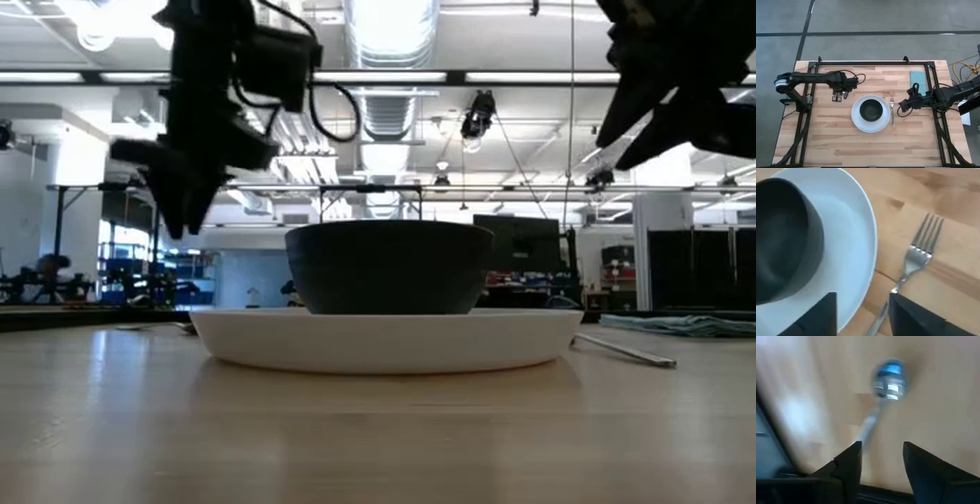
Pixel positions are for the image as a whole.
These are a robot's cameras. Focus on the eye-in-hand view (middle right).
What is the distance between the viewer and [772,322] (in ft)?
1.016

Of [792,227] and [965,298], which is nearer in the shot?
[965,298]

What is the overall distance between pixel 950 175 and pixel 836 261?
6.59 inches

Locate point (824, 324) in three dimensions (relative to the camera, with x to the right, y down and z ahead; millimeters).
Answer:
(-14, 23, 70)

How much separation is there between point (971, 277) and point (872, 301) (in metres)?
0.108

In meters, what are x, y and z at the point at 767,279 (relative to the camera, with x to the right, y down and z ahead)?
(-0.134, 0.037, 0.291)

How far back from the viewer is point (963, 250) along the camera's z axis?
242 millimetres

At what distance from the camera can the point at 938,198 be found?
265mm

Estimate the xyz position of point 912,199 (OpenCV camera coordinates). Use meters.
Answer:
(0.052, -0.062, 0.277)

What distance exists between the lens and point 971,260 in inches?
9.31

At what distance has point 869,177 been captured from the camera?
30.8 centimetres

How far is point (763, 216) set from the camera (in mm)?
302

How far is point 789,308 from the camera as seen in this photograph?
309 millimetres

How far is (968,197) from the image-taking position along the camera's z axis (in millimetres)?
253

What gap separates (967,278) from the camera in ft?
0.768

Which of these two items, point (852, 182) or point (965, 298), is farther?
point (852, 182)

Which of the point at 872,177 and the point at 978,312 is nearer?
the point at 978,312

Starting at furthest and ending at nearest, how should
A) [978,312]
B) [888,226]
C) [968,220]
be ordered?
[888,226] → [968,220] → [978,312]

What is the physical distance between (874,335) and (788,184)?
0.197 metres

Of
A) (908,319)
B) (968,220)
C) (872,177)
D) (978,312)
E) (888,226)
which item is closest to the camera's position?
(908,319)

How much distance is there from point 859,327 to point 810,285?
0.090 meters

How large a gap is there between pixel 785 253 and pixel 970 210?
23.4cm
